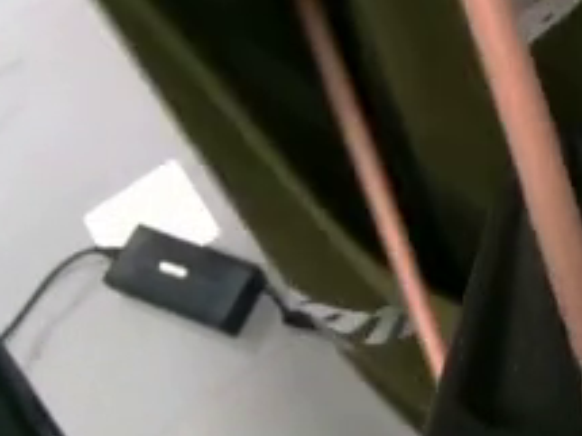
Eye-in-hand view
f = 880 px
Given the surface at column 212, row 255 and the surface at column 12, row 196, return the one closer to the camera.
surface at column 212, row 255

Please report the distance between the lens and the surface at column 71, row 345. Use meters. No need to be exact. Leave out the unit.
1.3

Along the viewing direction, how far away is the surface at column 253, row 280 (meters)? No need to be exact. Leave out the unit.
1.2

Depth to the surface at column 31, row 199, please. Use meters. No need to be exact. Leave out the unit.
1.4

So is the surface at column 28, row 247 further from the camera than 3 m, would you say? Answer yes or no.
no

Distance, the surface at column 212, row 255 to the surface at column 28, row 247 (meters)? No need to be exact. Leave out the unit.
0.3

